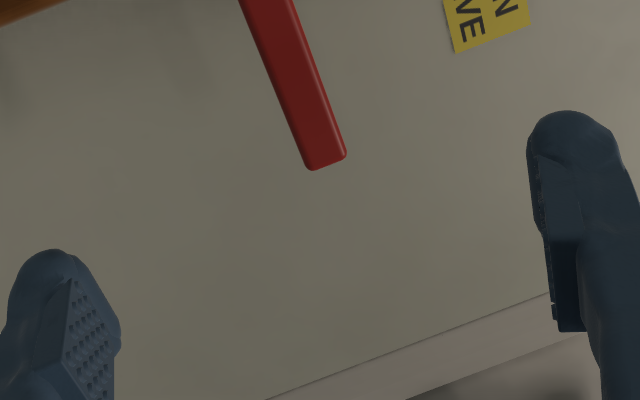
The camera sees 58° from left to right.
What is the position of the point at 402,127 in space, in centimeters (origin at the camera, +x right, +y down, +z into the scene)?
(4.3, -3.8, 30.4)

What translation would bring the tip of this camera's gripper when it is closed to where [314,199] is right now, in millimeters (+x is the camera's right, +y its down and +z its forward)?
(0, -8, 179)

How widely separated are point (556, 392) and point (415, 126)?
0.258m

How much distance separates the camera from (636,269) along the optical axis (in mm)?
83

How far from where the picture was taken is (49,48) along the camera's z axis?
26.2 cm

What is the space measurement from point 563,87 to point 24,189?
0.927 ft

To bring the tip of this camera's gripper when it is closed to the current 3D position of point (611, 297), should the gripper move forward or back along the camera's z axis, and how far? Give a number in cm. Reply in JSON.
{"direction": "back", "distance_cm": 5.4}

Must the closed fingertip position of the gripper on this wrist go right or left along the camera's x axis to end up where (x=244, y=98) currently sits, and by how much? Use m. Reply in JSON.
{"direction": "left", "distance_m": 0.034}

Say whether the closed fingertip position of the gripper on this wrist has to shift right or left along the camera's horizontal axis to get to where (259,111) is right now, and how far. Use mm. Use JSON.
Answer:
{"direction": "left", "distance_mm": 27}

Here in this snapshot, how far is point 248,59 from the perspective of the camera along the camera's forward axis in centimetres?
27.7

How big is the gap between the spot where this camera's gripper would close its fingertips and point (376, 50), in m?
0.172

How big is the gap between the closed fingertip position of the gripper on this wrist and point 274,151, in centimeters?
16.8

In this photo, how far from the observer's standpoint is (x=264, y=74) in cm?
28.1

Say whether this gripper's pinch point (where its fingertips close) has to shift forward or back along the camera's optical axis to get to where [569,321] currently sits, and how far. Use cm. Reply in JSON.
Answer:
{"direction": "back", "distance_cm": 3.5}

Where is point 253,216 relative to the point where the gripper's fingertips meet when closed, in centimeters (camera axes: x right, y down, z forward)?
(-3.3, 0.1, 17.9)

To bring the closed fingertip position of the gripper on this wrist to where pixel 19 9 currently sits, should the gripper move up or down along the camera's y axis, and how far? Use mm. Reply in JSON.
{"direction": "up", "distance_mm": 74}

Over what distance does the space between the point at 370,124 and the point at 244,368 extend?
172mm

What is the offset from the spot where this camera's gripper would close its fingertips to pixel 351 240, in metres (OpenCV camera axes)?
(0.021, 0.015, 0.194)

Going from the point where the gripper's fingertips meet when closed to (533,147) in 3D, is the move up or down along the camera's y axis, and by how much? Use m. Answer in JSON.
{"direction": "up", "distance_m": 0.018}

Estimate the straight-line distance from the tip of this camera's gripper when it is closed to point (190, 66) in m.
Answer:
0.166
